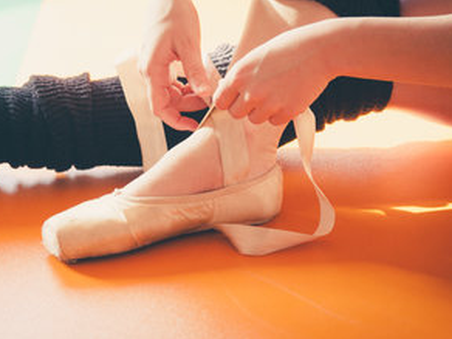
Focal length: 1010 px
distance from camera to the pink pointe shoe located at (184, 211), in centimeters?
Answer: Around 88.7 centimeters.
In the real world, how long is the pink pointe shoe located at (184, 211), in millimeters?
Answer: I'd put the pink pointe shoe located at (184, 211) at 240 millimeters.
